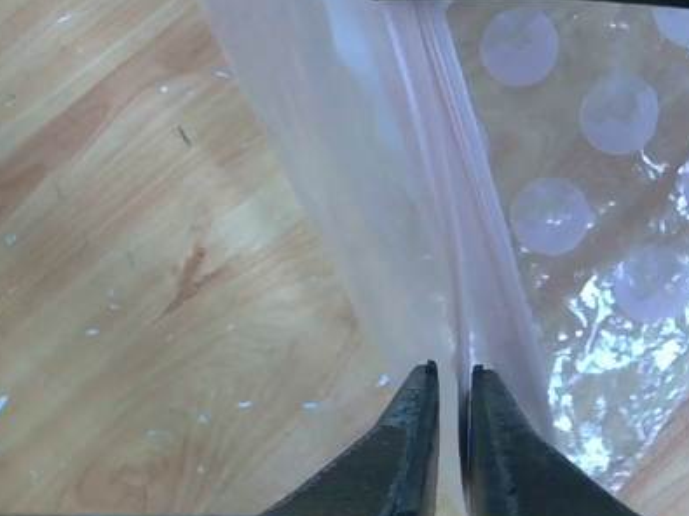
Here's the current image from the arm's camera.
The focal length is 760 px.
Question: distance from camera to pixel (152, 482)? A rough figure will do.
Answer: Maybe 25 centimeters.

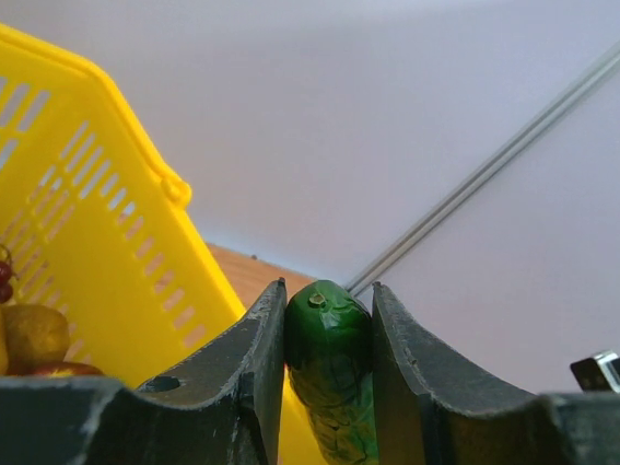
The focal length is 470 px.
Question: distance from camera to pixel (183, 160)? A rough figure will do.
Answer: Maybe 71 centimeters.

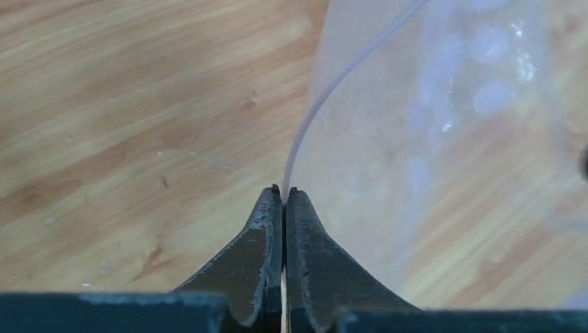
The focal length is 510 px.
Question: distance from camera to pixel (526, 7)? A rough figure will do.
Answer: Maybe 43 centimeters.

